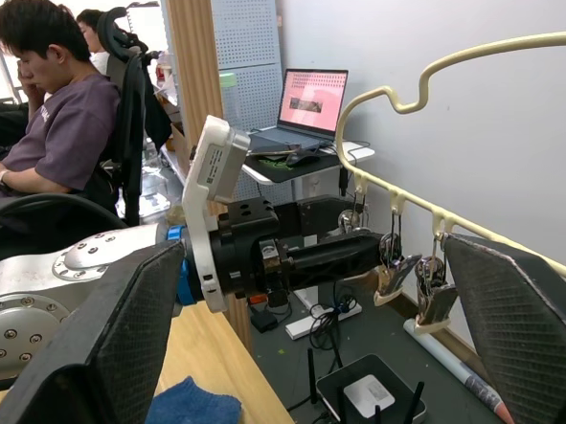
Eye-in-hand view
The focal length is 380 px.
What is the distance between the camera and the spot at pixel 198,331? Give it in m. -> I'd say 0.500 m.
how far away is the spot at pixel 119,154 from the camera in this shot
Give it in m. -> It's about 1.137 m away.
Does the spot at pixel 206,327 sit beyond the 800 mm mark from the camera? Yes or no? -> no
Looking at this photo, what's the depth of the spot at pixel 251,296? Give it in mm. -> The camera is 241 mm from the spot at pixel 251,296.
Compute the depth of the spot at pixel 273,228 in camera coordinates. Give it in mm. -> 231 mm, roughly.
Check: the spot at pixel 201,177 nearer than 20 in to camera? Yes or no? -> yes
